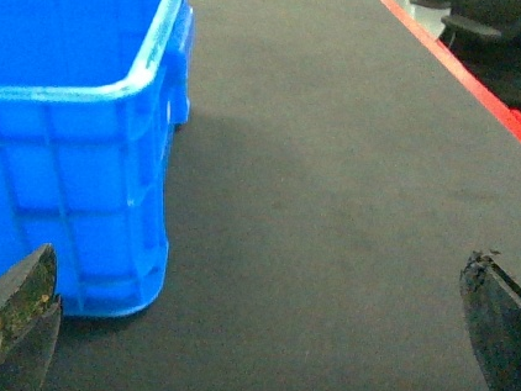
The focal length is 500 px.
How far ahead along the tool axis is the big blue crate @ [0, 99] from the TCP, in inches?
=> 5.4 inches
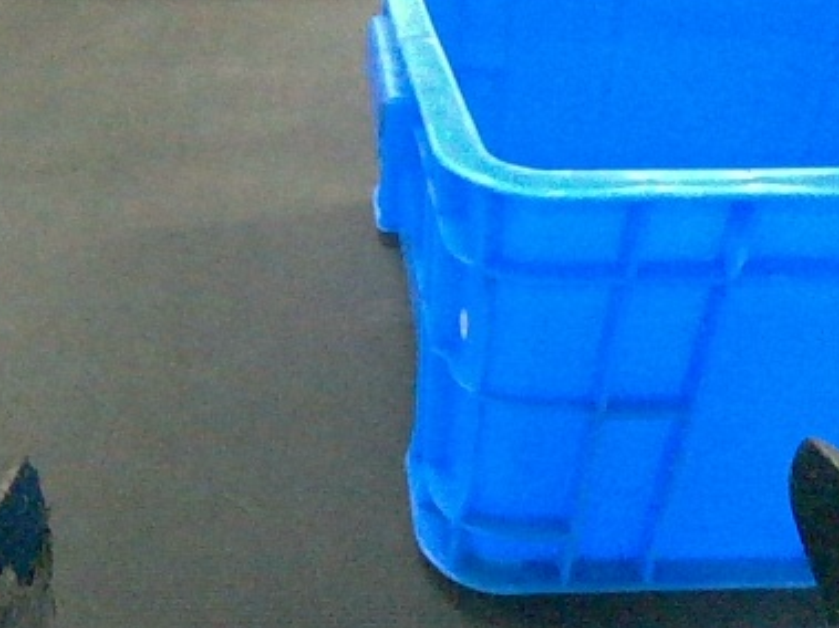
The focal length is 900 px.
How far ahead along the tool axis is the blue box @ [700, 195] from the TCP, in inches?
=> 5.1 inches
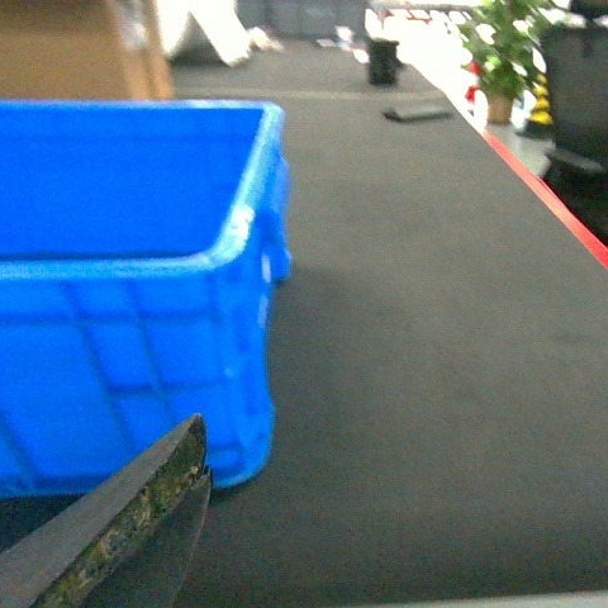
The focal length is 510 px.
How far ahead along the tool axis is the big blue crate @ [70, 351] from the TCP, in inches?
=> 5.2 inches
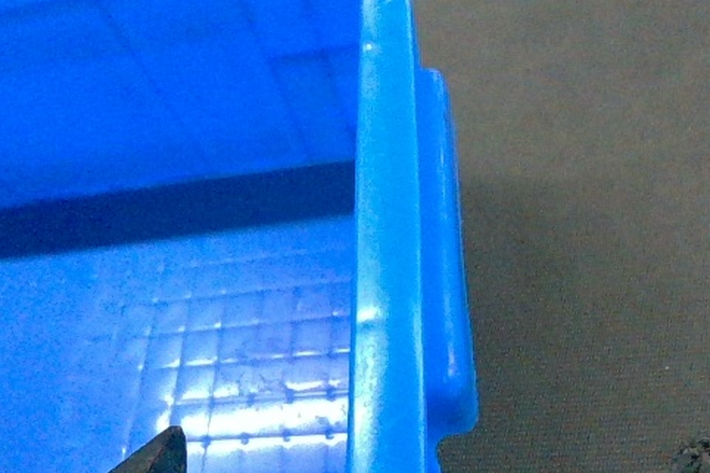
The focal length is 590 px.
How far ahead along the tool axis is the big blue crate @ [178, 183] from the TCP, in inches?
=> 10.9 inches
